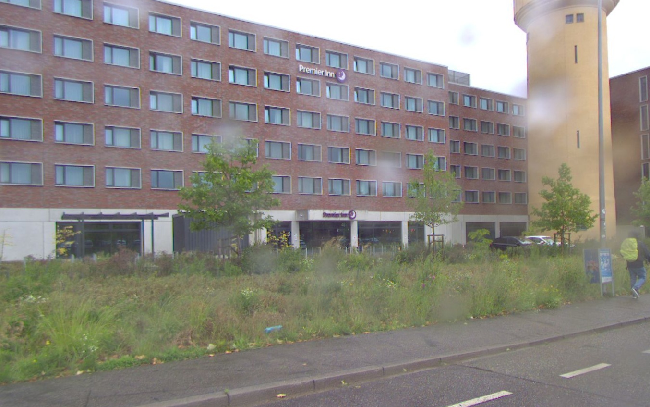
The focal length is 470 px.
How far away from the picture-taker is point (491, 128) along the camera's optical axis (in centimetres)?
6427

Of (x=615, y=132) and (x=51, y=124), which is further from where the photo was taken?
(x=615, y=132)

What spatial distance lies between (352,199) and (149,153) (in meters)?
19.4

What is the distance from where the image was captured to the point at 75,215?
3135 cm

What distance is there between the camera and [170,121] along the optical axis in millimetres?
38691

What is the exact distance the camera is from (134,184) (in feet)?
121

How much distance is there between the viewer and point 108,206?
36004 mm

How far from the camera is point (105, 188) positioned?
3595 cm

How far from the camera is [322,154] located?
45799mm

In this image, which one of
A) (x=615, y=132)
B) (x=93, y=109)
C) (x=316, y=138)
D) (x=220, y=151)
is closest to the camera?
(x=220, y=151)

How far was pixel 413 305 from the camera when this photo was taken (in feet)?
28.8

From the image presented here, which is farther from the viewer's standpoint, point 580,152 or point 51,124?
point 580,152

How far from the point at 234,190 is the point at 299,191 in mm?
28212

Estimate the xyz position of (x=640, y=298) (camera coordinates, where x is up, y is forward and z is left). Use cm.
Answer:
(-219, 1114, -760)

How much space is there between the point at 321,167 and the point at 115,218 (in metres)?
18.6

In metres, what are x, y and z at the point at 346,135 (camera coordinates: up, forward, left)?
(6.45, 47.25, -2.13)

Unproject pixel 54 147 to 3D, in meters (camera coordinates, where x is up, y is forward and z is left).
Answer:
(3.80, 34.45, 19.40)

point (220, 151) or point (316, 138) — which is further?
point (316, 138)

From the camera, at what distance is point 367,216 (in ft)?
157

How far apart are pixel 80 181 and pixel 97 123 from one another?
4363mm

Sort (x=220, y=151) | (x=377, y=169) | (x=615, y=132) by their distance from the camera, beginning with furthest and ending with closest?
(x=615, y=132) > (x=377, y=169) > (x=220, y=151)

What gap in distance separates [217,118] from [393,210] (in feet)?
66.3

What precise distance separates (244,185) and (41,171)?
82.8 ft
